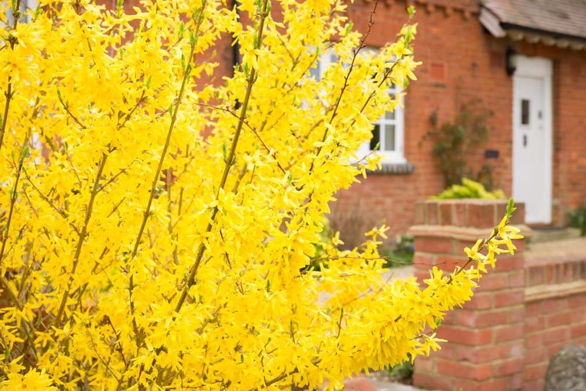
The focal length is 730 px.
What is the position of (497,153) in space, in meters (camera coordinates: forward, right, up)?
(10.42, 2.90, 0.59)

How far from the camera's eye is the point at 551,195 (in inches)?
442

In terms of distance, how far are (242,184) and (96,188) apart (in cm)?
50

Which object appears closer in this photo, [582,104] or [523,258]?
[523,258]

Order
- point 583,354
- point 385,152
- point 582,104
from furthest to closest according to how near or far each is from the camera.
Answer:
point 582,104
point 385,152
point 583,354

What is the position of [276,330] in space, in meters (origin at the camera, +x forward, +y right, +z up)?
(2.35, -0.05, -0.43)

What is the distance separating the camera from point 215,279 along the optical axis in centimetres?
221

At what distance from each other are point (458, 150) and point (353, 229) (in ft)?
8.69

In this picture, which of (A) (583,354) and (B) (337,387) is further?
(A) (583,354)

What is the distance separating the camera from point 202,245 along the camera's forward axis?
1967 millimetres

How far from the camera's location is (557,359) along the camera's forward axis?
4.09 meters

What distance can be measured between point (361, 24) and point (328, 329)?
657cm

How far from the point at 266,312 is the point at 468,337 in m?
2.16

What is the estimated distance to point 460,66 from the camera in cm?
993

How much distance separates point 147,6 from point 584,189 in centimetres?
1014

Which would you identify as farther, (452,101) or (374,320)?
(452,101)

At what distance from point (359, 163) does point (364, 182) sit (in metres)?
6.70

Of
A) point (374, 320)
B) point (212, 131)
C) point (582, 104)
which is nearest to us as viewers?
point (374, 320)

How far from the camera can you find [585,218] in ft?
36.3

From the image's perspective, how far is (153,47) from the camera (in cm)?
204

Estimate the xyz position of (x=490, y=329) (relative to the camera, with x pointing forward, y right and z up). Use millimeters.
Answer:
(3920, 1055, -716)

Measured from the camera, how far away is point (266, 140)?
2721 millimetres

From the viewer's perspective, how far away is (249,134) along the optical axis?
2.62 meters
